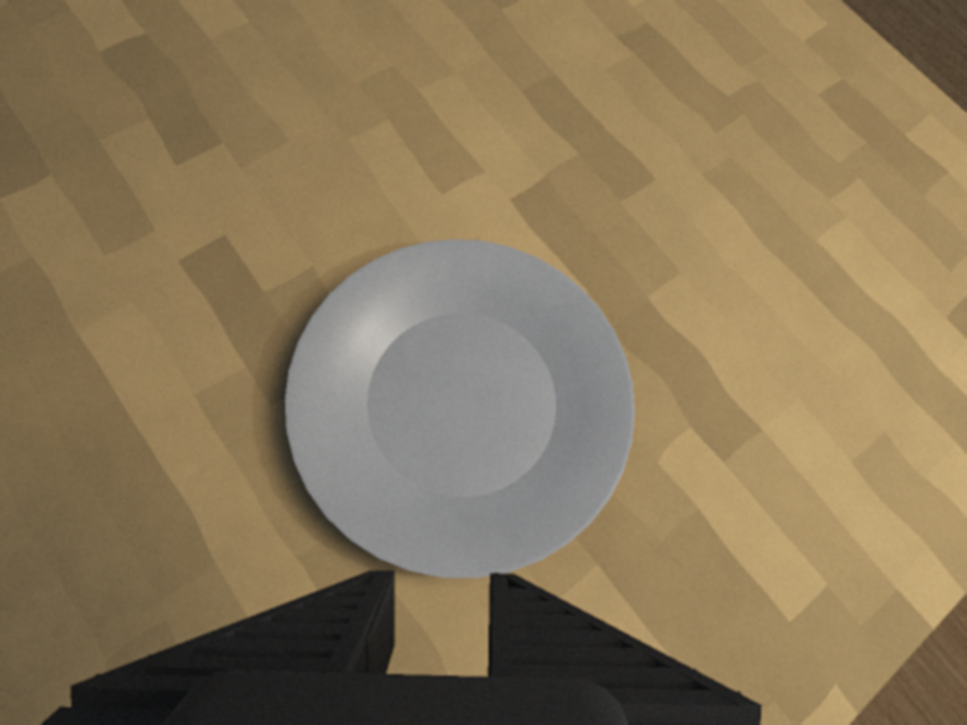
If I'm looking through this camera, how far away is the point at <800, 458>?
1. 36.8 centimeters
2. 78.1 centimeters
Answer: 1.
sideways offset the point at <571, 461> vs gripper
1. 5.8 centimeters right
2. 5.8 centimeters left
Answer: 1.
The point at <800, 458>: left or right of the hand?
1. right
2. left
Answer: 1.
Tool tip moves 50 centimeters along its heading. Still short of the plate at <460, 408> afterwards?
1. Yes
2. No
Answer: 2.
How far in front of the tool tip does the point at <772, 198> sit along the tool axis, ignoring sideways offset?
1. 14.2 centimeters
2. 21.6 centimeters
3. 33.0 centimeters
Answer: 3.
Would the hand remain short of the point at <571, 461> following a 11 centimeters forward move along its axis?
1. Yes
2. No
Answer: 1.
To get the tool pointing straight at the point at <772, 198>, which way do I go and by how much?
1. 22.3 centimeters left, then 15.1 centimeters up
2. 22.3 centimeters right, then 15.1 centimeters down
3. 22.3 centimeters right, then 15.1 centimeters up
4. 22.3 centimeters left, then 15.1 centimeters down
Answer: 3.
